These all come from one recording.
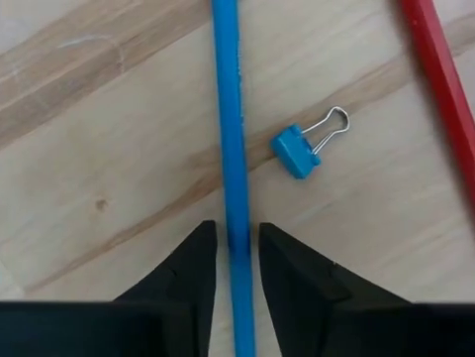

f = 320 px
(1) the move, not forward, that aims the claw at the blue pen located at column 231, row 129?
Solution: Jog 0.002 metres left and 0.036 metres up.
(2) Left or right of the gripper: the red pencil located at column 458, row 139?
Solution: From what I can see, right.
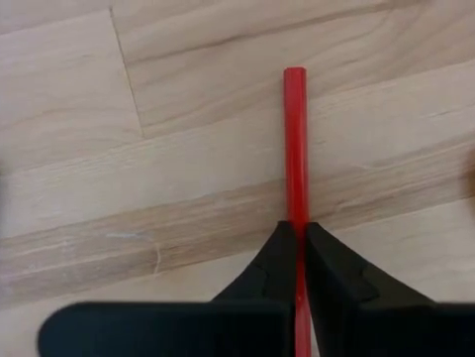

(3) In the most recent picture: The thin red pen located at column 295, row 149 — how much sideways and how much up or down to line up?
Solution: I'd say 0.001 metres left and 0.029 metres up.
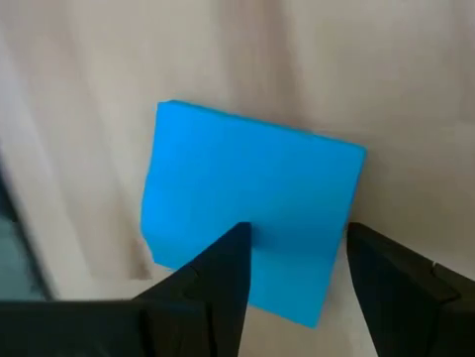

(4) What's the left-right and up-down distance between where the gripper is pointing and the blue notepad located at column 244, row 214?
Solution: It needs 0.018 metres left and 0.005 metres up.
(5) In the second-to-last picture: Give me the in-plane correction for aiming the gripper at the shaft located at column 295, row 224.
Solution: Just 0.001 metres left and 0.005 metres up.
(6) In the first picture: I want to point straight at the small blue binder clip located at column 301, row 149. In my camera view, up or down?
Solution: Move up in the image.
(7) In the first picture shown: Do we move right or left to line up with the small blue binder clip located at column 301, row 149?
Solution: I'd say right.
